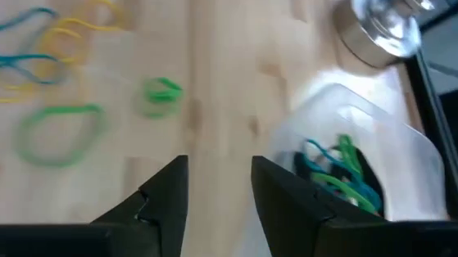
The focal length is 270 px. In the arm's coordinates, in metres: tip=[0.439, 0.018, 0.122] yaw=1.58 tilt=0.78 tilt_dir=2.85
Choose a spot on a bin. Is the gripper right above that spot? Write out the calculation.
Bin: pixel (358, 155)
Spot straight below the gripper: (168, 201)
Offset right in the picture ≈ 0.190 m
Offset up in the picture ≈ 0.049 m
Picture right, in the arm's axes = (cos(yaw), sin(yaw)) = (cos(1.58), sin(1.58)) = (-0.009, 1.000)
Picture up, in the arm's axes = (-sin(yaw), cos(yaw)) = (-1.000, -0.009)
Move = offset right × picture right + offset up × picture up = 0.190 × (-0.009, 1.000) + 0.049 × (-1.000, -0.009) = (-0.051, 0.190) m
Target = tip + move = (0.439, 0.018) + (-0.051, 0.190) = (0.388, 0.208) m
Distance to move = √((-0.051)² + 0.190²) = 0.197 m
Lined up (within 0.02 m)? 0.197 ≥ 0.02, so no
